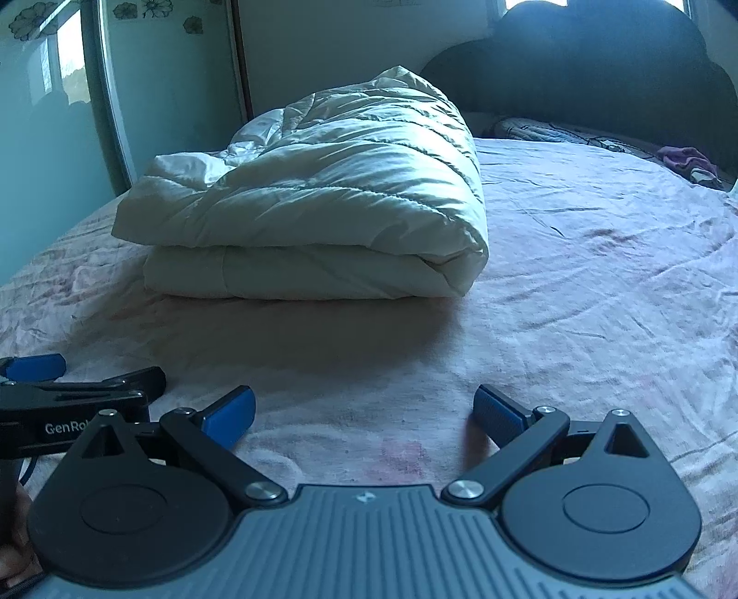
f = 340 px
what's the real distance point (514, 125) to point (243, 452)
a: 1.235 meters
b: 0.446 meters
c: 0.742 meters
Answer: a
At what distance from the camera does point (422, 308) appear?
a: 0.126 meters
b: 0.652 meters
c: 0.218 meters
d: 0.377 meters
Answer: c
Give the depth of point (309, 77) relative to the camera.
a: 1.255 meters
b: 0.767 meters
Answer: a
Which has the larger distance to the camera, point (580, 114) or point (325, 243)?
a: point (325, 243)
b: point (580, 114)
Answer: b
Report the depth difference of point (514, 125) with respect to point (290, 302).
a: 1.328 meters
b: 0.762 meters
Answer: b
